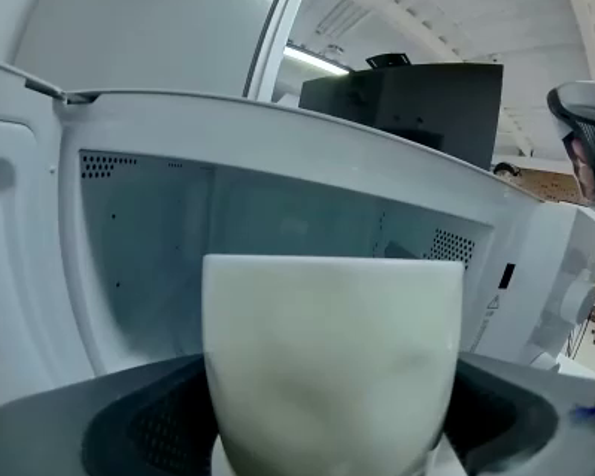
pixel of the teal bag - Teal bag not found
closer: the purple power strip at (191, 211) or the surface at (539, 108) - Can't see any purple power strip
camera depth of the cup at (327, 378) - 61 mm
